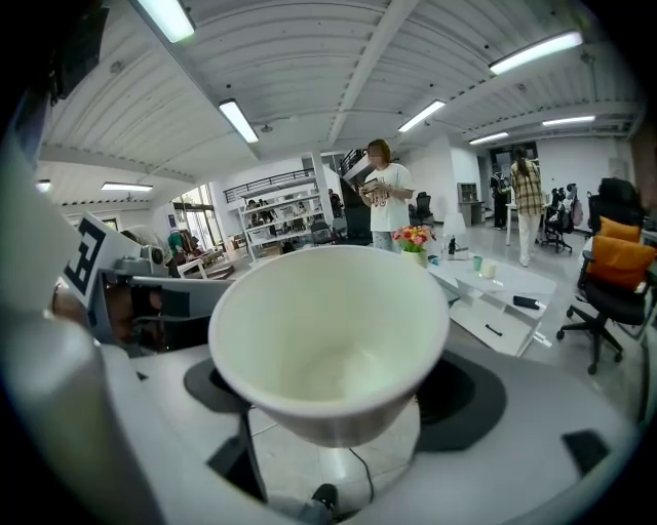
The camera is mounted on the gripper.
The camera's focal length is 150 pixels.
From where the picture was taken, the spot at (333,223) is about 339.5 cm away.
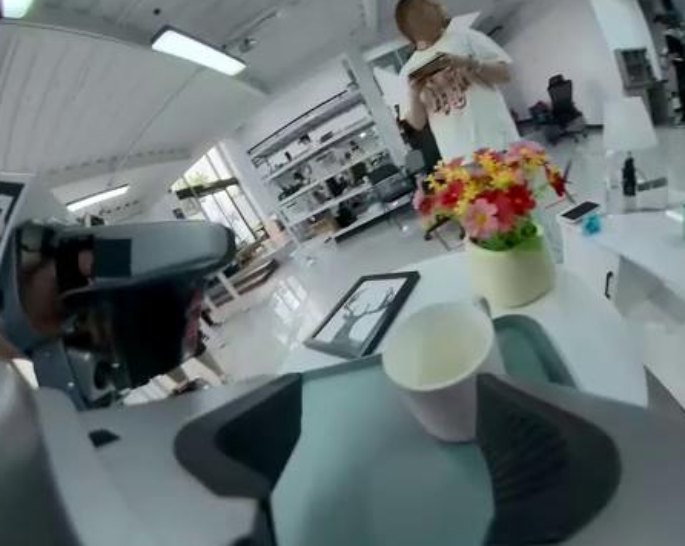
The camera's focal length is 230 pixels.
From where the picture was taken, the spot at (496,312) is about 25.0 cm away.
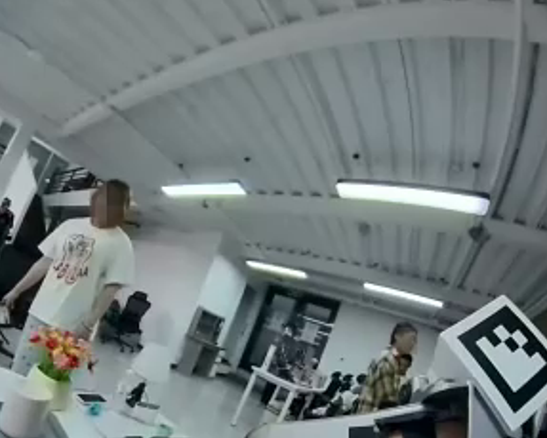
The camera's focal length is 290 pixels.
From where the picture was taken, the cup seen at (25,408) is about 26.6 cm away.
